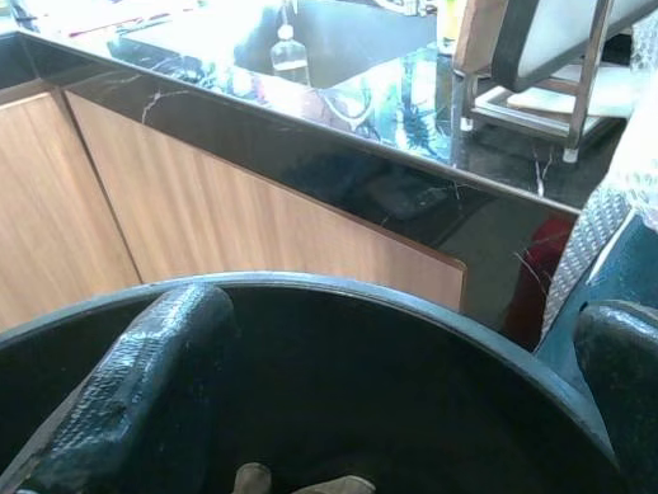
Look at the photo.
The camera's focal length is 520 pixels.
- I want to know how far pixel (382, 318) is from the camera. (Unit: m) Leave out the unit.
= 0.21
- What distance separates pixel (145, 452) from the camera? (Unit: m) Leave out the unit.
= 0.06
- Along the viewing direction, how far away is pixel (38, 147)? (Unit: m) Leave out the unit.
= 1.20
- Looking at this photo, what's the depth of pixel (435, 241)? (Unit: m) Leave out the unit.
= 0.52
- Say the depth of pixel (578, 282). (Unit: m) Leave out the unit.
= 0.36
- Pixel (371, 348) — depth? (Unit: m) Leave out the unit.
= 0.22
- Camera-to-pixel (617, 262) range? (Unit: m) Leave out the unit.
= 0.29
